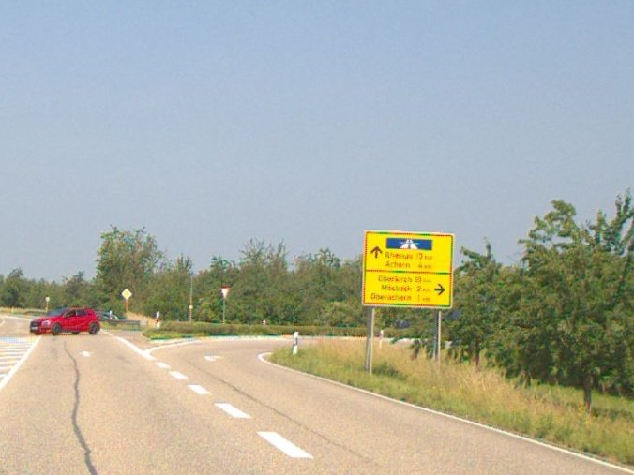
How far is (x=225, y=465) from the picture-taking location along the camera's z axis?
16.0 metres

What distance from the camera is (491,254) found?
59.0 metres

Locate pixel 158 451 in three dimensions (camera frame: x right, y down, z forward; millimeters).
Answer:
(-1841, 2364, 17460)

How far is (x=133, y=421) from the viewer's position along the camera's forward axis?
22.1m

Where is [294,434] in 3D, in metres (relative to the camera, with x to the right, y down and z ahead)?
(-0.30, 2.54, 20.51)

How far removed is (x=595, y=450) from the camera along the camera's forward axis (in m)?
19.5

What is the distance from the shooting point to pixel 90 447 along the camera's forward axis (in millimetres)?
17534

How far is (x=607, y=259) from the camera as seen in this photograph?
165 ft

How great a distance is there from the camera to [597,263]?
1937 inches

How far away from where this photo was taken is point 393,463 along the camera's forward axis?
56.4 feet

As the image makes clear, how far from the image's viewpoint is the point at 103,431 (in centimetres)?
1993

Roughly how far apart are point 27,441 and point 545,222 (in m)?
33.8

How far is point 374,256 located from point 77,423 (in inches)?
724

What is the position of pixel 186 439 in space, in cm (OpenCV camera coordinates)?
(-166, 245, 1910)
